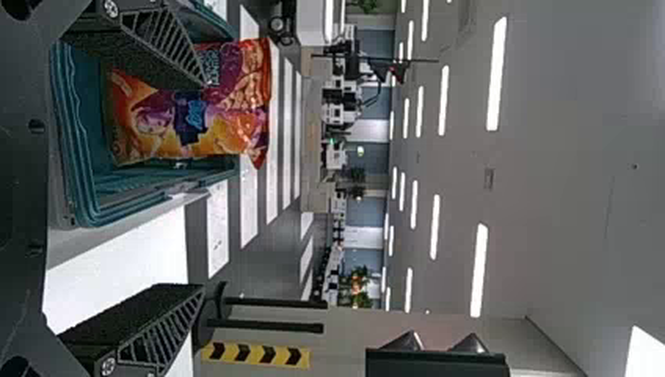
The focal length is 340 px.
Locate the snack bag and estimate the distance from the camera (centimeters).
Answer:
(188,118), 41.7 centimeters

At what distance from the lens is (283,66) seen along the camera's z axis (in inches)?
187.14

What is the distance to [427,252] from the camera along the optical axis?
23.243 feet

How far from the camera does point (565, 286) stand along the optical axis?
257.6 cm

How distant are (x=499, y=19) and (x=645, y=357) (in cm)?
362.6

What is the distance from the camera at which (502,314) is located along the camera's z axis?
3556 mm

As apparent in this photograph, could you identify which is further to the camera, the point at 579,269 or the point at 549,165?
the point at 549,165

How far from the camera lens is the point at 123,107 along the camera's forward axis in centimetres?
41.3

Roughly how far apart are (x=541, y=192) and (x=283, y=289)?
394.4 centimetres

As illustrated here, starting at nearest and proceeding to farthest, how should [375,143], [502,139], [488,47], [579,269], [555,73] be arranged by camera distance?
[579,269] < [555,73] < [502,139] < [488,47] < [375,143]

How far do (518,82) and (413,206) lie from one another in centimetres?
557.6

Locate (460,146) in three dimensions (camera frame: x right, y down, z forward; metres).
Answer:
(1.968, -0.617, 5.236)

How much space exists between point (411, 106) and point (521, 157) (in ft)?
21.555

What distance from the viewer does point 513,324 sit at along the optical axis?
2.953 m

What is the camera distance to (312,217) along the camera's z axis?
8762 mm

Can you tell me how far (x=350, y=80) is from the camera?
9.877 meters

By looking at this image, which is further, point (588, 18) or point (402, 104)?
point (402, 104)

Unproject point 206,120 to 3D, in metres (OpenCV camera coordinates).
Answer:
(-0.156, -0.083, 0.420)
